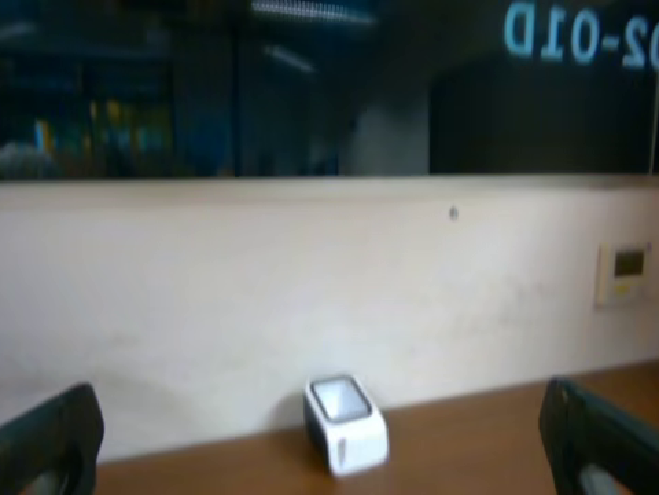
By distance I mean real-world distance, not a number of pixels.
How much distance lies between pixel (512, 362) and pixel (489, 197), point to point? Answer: Around 31.8 centimetres.
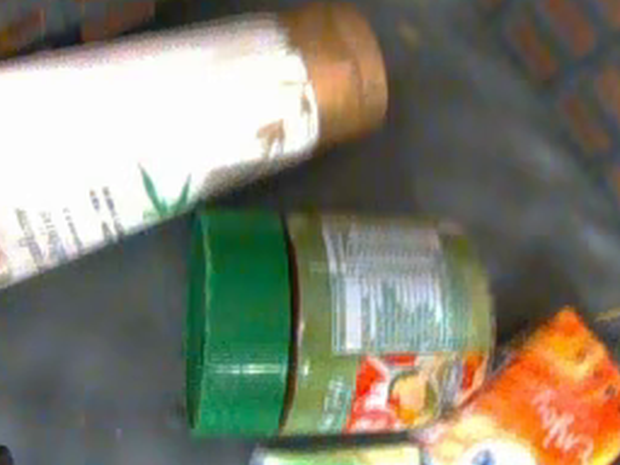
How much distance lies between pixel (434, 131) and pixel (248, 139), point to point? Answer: Around 9.1 centimetres.
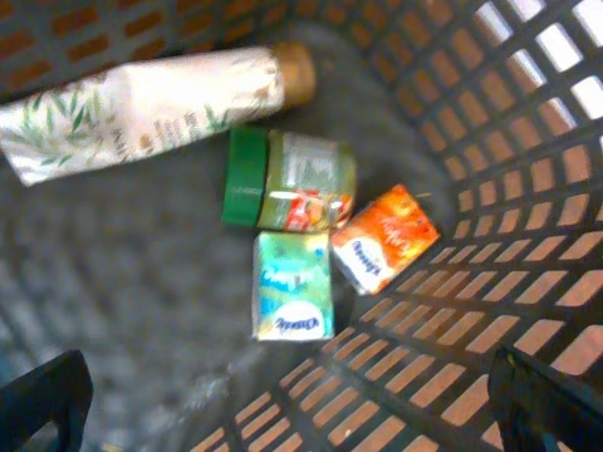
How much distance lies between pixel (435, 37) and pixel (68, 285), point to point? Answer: Around 29.1 centimetres.
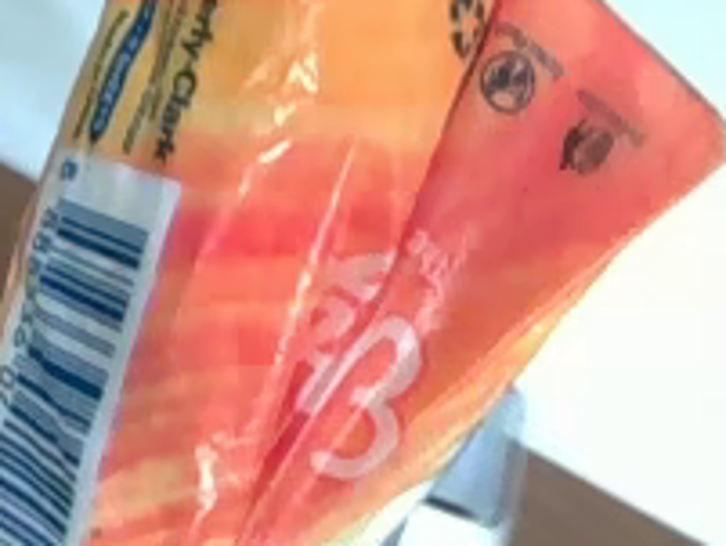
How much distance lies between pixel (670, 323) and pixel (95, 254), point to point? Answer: Around 66.2 centimetres.
